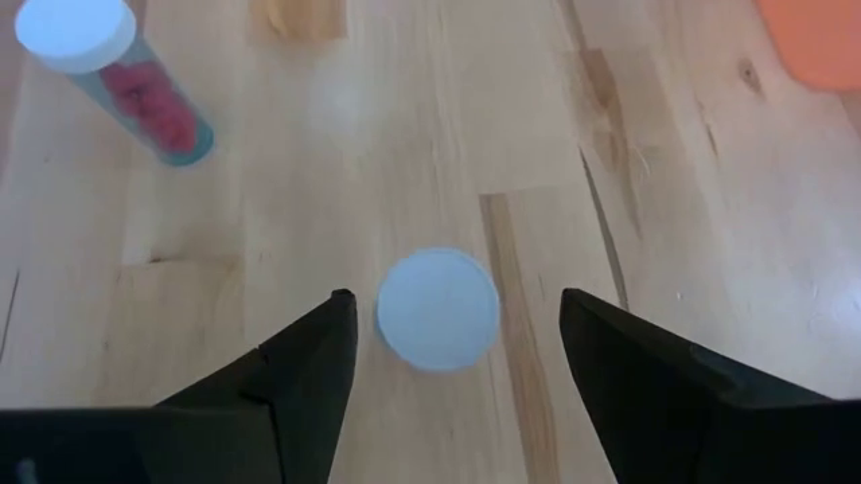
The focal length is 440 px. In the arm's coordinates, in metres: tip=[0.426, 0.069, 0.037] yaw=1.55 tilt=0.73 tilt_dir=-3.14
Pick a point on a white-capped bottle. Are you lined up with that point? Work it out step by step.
White-capped bottle: pixel (436, 308)
Where the gripper would land if it went straight down: (470, 312)
Error right in the image ≈ -0.009 m
Error up in the image ≈ -0.003 m
Image right, in the arm's axes = (cos(yaw), sin(yaw)) = (cos(1.55), sin(1.55)) = (0.021, 1.000)
Image up, in the arm's axes = (-sin(yaw), cos(yaw)) = (-1.000, 0.021)
Move = error right * image right + error up * image up = -0.009 * (0.021, 1.000) + (-0.003) * (-1.000, 0.021) = (0.003, -0.009) m
Goal = tip + move = (0.426, 0.069) + (0.003, -0.009) = (0.429, 0.060) m
Distance to move = sqrt(0.003^2 + (-0.009)^2) = 0.009 m
Lined up (within 0.02 m)? 0.009 < 0.02, so yes
